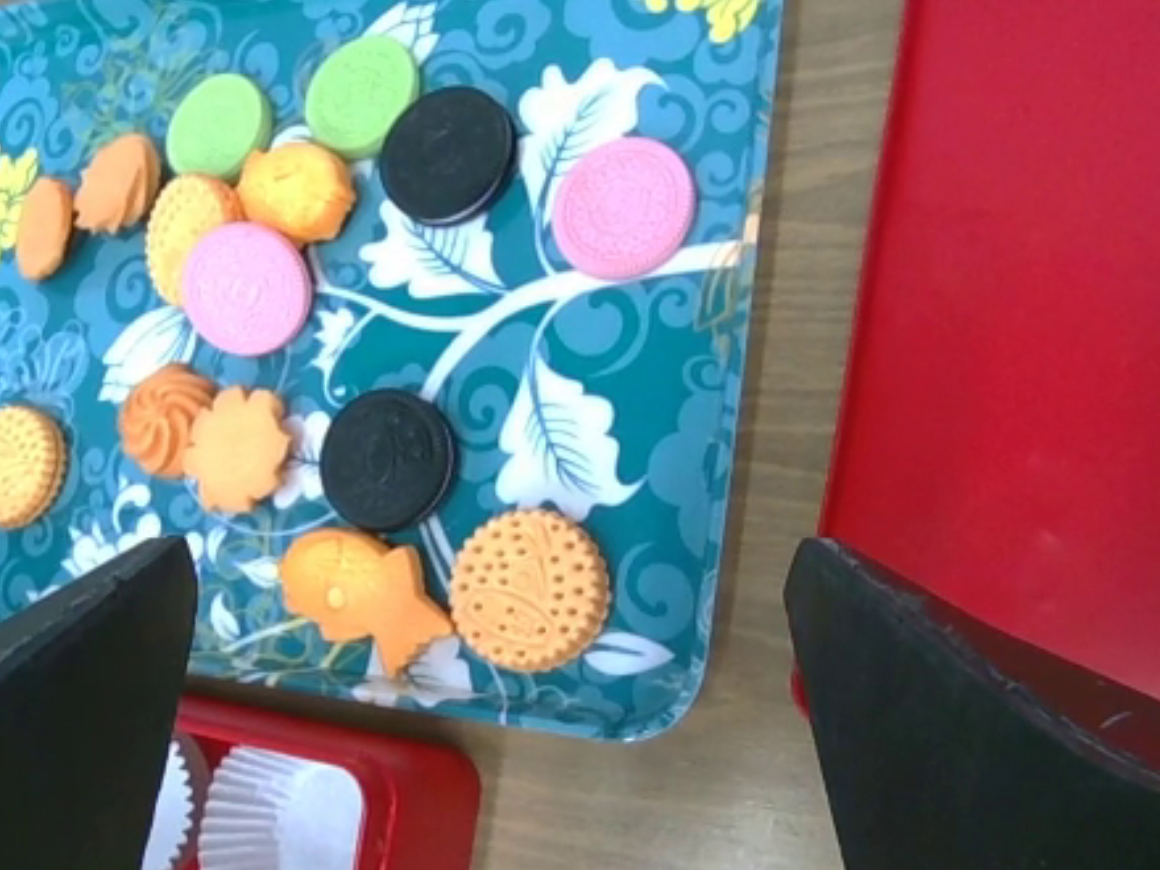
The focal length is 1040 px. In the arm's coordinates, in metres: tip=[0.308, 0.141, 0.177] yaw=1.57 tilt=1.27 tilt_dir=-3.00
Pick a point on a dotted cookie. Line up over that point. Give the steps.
Dotted cookie: at (11, 467)
Going straight down, the gripper lands at: (712, 803)
Offset right in the image ~ -0.248 m
Offset up in the image ~ 0.134 m
Image right, in the arm's axes = (cos(yaw), sin(yaw)) = (cos(1.57), sin(1.57)) = (0.001, 1.000)
Image up, in the arm's axes = (-sin(yaw), cos(yaw)) = (-1.000, 0.001)
Move = offset right * image right + offset up * image up = -0.248 * (0.001, 1.000) + 0.134 * (-1.000, 0.001) = (-0.134, -0.248) m
Goal = tip + move = (0.308, 0.141) + (-0.134, -0.248) = (0.174, -0.107) m
Length of the move = sqrt((-0.134)**2 + (-0.248)**2) = 0.282 m
Lined up already (within 0.02 m)? 0.282 >= 0.02, so no
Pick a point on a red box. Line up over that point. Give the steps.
Red box: at (415, 784)
Going straight down, the gripper lands at: (712, 803)
Offset right in the image ~ -0.069 m
Offset up in the image ~ 0.004 m
Image right, in the arm's axes = (cos(yaw), sin(yaw)) = (cos(1.57), sin(1.57)) = (0.001, 1.000)
Image up, in the arm's axes = (-sin(yaw), cos(yaw)) = (-1.000, 0.001)
Move = offset right * image right + offset up * image up = -0.069 * (0.001, 1.000) + 0.004 * (-1.000, 0.001) = (-0.004, -0.069) m
Goal = tip + move = (0.308, 0.141) + (-0.004, -0.069) = (0.304, 0.072) m
Length of the move = sqrt((-0.004)**2 + (-0.069)**2) = 0.069 m
Lined up already (within 0.02 m)? 0.069 >= 0.02, so no
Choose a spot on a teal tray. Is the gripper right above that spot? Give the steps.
Teal tray: at (586, 394)
Going straight down, the gripper lands at: (712, 803)
Offset right in the image ~ -0.023 m
Offset up in the image ~ 0.121 m
Image right, in the arm's axes = (cos(yaw), sin(yaw)) = (cos(1.57), sin(1.57)) = (0.001, 1.000)
Image up, in the arm's axes = (-sin(yaw), cos(yaw)) = (-1.000, 0.001)
Move = offset right * image right + offset up * image up = -0.023 * (0.001, 1.000) + 0.121 * (-1.000, 0.001) = (-0.121, -0.023) m
Goal = tip + move = (0.308, 0.141) + (-0.121, -0.023) = (0.187, 0.118) m
Length of the move = sqrt((-0.121)**2 + (-0.023)**2) = 0.123 m
Lined up (within 0.02 m)? 0.123 >= 0.02, so no
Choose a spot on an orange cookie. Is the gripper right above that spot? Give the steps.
Orange cookie: at (528, 591)
Going straight down, the gripper lands at: (712, 803)
Offset right in the image ~ -0.043 m
Offset up in the image ~ 0.060 m
Image right, in the arm's axes = (cos(yaw), sin(yaw)) = (cos(1.57), sin(1.57)) = (0.001, 1.000)
Image up, in the arm's axes = (-sin(yaw), cos(yaw)) = (-1.000, 0.001)
Move = offset right * image right + offset up * image up = -0.043 * (0.001, 1.000) + 0.060 * (-1.000, 0.001) = (-0.060, -0.043) m
Goal = tip + move = (0.308, 0.141) + (-0.060, -0.043) = (0.248, 0.098) m
Length of the move = sqrt((-0.060)**2 + (-0.043)**2) = 0.074 m
Lined up (within 0.02 m)? 0.074 >= 0.02, so no
